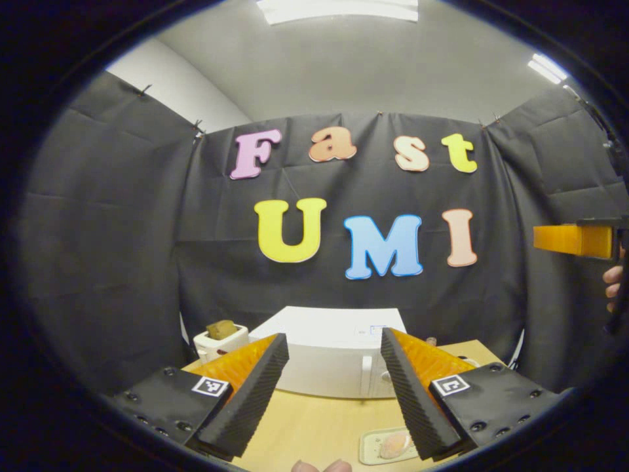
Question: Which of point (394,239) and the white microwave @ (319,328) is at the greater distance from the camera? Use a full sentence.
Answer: In this photo, of point (394,239) and the white microwave @ (319,328), the more distant one is point (394,239).

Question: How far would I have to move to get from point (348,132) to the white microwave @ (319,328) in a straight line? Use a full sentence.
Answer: The direct distance between point (348,132) and the white microwave @ (319,328) works out to 112.4 cm.

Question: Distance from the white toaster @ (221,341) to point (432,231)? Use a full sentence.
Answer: The 3D distance between point (432,231) and the white toaster @ (221,341) comes to 107.6 cm.

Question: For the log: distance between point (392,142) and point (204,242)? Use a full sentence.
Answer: The actual distance between point (392,142) and point (204,242) is close to 123.6 cm.

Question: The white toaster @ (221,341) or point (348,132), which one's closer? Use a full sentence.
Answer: Out of point (348,132) and the white toaster @ (221,341), closest to the camera is the white toaster @ (221,341).

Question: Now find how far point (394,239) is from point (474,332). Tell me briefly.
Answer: As the crow flies, point (474,332) to point (394,239) is 74.1 cm.

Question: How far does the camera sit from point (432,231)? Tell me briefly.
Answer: In camera coordinates, point (432,231) has a depth of 91.5 cm.

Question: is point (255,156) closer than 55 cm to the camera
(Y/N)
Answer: N.

